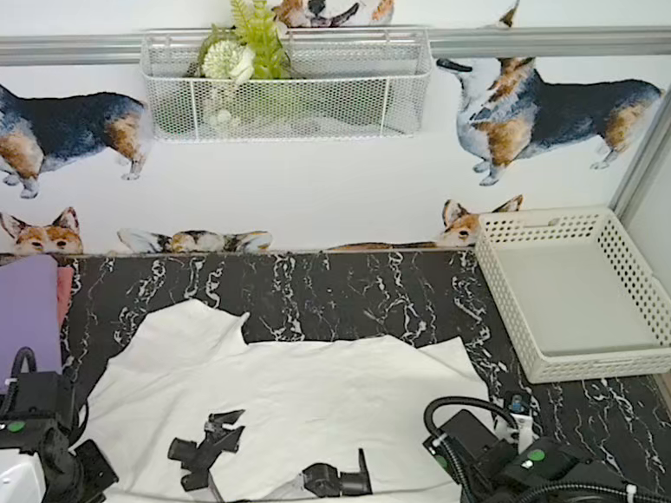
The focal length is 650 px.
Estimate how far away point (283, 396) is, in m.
1.037
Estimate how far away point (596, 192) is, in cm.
118.0
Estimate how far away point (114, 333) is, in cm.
112.6
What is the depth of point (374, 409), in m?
1.029
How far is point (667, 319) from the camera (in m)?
1.061
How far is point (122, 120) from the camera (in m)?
1.056
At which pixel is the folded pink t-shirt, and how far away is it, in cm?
(65, 275), 118.2 cm
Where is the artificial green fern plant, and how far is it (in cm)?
(243, 71), 82.7 cm
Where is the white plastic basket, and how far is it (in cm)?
(556, 270), 122.8 cm
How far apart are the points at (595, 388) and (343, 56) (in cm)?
65.8
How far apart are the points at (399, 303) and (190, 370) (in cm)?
39.2
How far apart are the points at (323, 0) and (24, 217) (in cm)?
66.3
